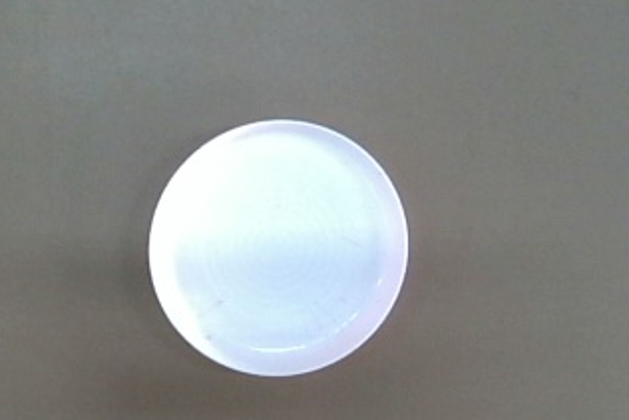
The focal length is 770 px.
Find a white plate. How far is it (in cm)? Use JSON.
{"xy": [277, 239], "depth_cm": 56.2}
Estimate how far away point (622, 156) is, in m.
0.552
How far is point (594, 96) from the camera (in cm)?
54.2
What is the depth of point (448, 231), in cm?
56.4
